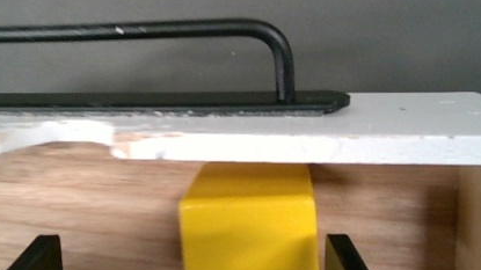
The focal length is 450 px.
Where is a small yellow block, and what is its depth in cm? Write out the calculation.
Location: (248, 214)
Opposite edges: (182, 246), (315, 240)
Span in the image = sqrt((315 - 182)^2 + (246 - 240)^2) = 133 px
Actual span ≈ 4.6 cm
Depth = focal length * actual span / span in the image = 450 * 4.6 / 133 = 15.6 cm
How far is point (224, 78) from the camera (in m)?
0.320
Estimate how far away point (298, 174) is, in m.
0.170
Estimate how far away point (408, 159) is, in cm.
12.7
